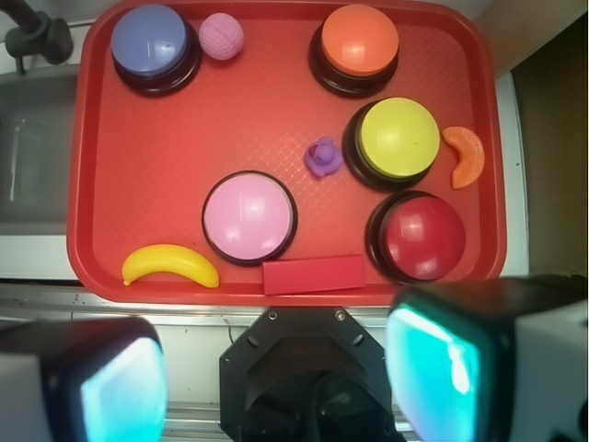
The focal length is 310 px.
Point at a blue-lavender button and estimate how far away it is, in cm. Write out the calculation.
Location: (149, 38)
Edges: (121, 17), (186, 82)
Span in pixels = √((186 − 121)² + (82 − 17)²) = 92 px
Physical span ≈ 8.2 cm
Distance = focal length × physical span / span in pixels = 310 × 8.2 / 92 = 27.6 cm
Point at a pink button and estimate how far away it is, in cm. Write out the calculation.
Location: (248, 216)
Edges: (202, 218), (295, 218)
Span in pixels = 295 − 202 = 93 px
Physical span ≈ 7.7 cm
Distance = focal length × physical span / span in pixels = 310 × 7.7 / 93 = 25.7 cm
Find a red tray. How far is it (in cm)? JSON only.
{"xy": [138, 183], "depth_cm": 28.3}
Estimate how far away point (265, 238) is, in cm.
24.9
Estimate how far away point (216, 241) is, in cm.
25.0
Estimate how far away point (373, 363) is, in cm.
25.5
